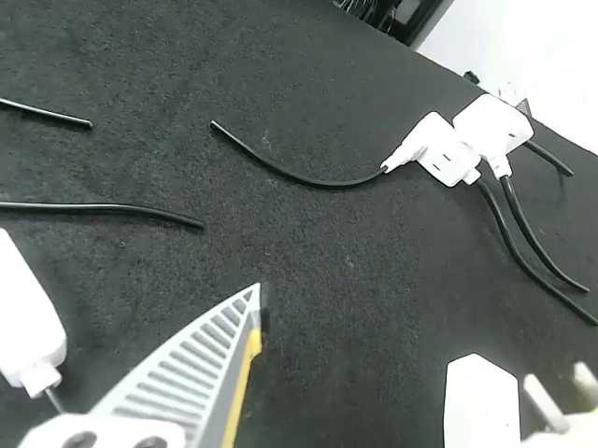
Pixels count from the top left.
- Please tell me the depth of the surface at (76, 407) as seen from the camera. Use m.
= 0.161
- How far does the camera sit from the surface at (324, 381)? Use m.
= 0.204
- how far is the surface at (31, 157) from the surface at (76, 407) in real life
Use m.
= 0.115
